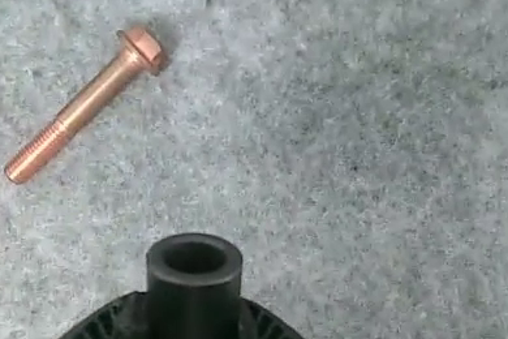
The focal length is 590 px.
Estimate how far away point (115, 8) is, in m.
0.222
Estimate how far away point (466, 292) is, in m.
0.215
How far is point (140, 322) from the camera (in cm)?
12.2
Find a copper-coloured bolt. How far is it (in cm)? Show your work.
Pixel: (140, 55)
Opposite edges: (40, 169), (152, 36)
Size in pixels = √((152 − 40)² + (169 − 36)²) = 174 px
Real size ≈ 6.5 cm
Depth = focal length × real size ÷ size in pixels = 590 × 6.5 ÷ 174 = 22.0 cm
